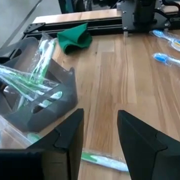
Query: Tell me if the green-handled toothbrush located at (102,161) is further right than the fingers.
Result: Yes
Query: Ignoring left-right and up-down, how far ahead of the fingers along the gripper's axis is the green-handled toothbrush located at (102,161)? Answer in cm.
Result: 9.2cm from the fingertips.
